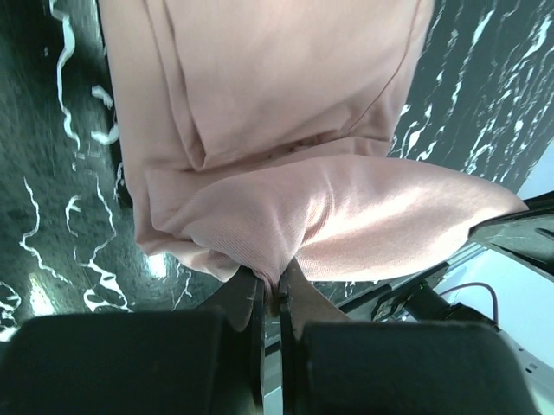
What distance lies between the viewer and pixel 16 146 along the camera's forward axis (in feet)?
0.522

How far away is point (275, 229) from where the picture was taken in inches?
4.62

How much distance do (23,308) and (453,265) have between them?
2.344 ft

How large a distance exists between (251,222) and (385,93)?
0.182 meters

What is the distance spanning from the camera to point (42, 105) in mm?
155

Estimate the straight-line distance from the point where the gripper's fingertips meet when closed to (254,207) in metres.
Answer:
0.036

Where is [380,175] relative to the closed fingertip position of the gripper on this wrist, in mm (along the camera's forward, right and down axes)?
(20, 53, -37)

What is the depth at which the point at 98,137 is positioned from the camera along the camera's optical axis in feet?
0.581

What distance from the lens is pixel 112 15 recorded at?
0.147 meters

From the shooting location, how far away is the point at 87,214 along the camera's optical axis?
199mm

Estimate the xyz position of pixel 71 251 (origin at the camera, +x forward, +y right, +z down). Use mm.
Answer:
(207, -128, 25)

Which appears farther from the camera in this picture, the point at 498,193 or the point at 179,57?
the point at 498,193

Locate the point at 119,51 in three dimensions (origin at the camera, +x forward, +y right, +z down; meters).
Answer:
(0.156, -0.074, -0.074)

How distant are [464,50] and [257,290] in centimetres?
32.3

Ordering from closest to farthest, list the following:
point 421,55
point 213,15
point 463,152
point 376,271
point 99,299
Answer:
point 213,15 < point 376,271 < point 99,299 < point 421,55 < point 463,152

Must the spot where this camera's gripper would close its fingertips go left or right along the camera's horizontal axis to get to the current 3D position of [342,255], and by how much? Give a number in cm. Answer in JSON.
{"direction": "right", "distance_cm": 3.4}

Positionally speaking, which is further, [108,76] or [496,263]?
[496,263]

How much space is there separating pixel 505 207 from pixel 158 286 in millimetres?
248

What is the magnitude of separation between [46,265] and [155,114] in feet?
0.383

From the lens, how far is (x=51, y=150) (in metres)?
0.168

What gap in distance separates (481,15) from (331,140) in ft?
0.614

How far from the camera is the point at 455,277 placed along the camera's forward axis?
0.768m

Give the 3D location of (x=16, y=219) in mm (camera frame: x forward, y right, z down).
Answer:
(178, -140, 5)

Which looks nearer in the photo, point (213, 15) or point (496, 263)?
point (213, 15)

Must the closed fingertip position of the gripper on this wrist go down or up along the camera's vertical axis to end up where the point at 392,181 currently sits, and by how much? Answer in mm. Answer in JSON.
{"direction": "up", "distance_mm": 34}

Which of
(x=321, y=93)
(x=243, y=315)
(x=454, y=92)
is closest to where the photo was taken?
(x=243, y=315)

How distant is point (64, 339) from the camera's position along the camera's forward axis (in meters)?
0.032
